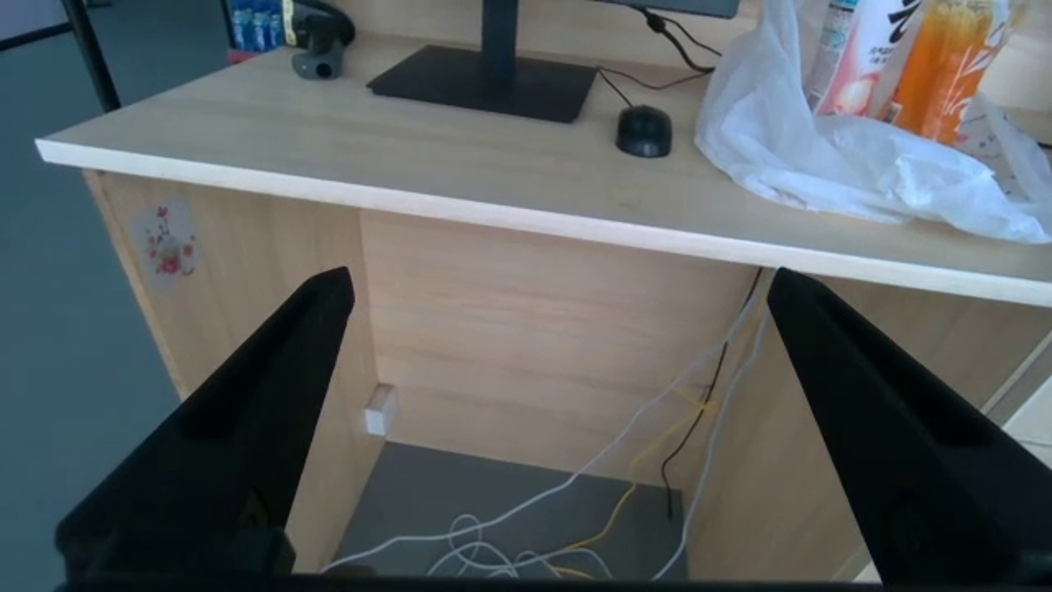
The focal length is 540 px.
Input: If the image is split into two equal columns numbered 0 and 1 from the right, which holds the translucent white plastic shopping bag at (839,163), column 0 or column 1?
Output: column 0
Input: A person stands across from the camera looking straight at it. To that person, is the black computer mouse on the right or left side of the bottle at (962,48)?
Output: right
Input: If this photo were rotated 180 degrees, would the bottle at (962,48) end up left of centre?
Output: yes
